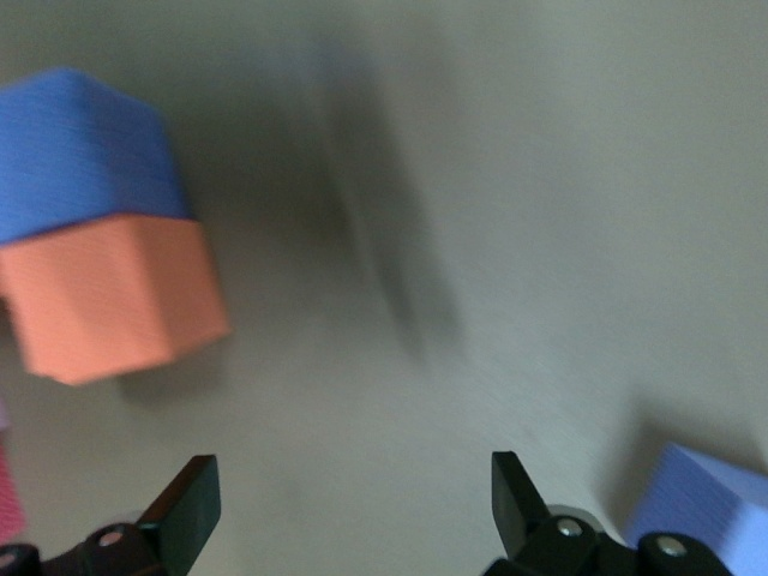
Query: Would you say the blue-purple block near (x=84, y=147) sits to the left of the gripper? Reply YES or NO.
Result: YES
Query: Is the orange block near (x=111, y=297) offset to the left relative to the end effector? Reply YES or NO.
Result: YES
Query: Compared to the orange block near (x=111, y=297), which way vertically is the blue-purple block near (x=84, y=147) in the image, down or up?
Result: Up
